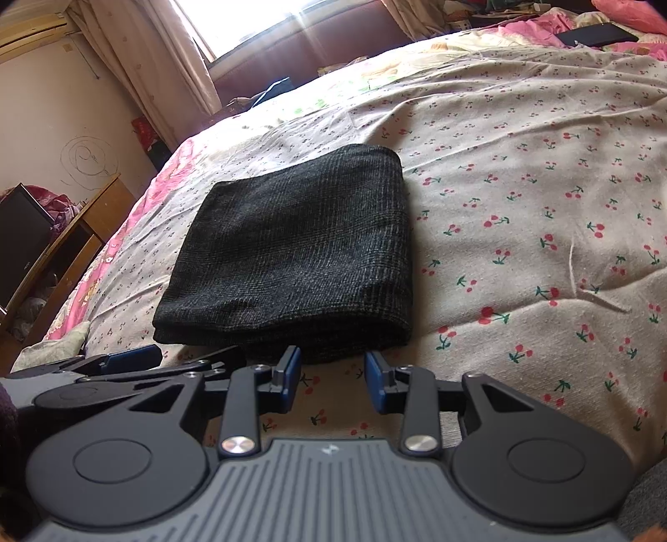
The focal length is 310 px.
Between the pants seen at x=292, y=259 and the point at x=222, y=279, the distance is 66 mm.
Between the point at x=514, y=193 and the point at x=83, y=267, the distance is 1465 mm.
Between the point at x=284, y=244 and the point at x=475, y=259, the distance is 145 mm.
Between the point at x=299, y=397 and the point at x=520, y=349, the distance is 132 mm.
